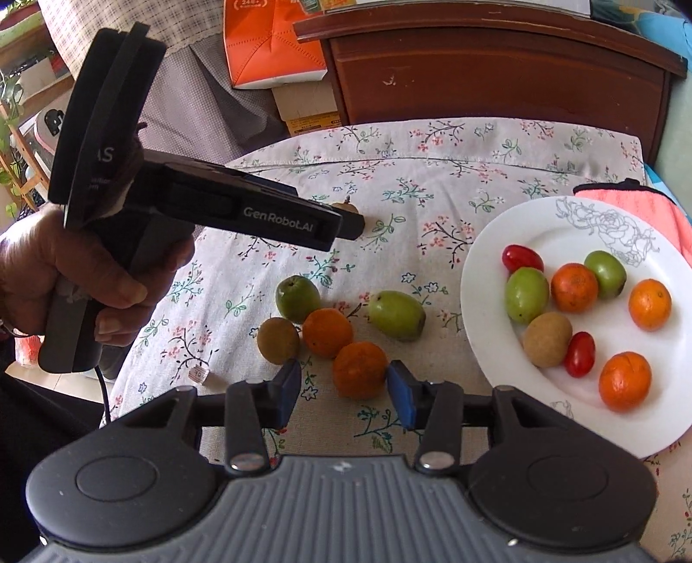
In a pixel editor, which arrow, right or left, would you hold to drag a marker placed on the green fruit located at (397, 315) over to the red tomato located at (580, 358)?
Right
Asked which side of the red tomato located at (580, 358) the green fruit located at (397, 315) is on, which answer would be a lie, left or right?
Right
